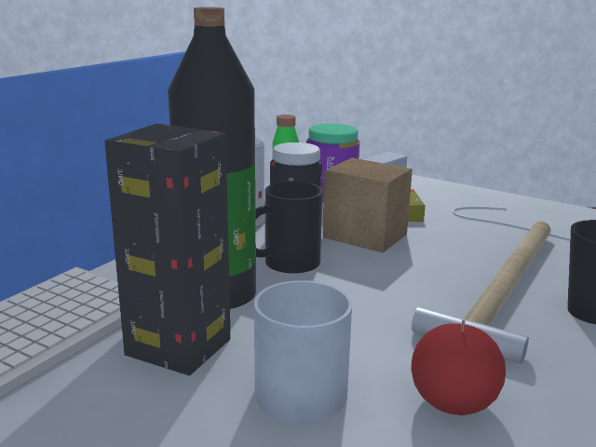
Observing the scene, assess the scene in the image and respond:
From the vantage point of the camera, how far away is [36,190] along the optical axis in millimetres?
1105

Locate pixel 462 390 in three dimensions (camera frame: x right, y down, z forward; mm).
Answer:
(130, 132, 526)

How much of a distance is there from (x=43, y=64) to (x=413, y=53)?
6.162 feet

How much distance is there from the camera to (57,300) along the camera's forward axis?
0.70 m

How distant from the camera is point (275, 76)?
3438 mm

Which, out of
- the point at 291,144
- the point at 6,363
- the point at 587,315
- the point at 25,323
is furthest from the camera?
the point at 291,144

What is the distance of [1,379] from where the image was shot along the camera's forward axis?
1.887ft

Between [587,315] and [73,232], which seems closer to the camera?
[587,315]

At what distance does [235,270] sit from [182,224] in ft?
0.55

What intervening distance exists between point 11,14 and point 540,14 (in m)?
2.65

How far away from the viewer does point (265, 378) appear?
0.55 metres

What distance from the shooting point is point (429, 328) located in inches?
26.22

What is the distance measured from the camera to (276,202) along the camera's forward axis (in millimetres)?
786

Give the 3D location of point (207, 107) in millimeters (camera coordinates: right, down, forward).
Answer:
(-88, -112, 641)

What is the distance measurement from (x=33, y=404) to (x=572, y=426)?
1.487ft

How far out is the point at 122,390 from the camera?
586mm

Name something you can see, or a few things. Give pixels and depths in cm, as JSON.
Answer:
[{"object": "hammer", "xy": [494, 299], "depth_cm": 70.7}, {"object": "mug", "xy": [302, 354], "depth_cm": 52.5}]

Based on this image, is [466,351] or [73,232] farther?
[73,232]
